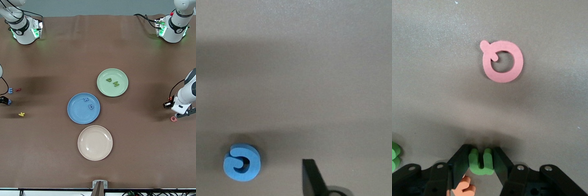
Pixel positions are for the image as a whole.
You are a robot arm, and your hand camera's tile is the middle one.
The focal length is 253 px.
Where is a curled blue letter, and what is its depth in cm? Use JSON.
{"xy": [243, 163], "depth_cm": 21.3}
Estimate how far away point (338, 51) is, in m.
0.20
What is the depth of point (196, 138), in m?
0.22
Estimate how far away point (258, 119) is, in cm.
21.3
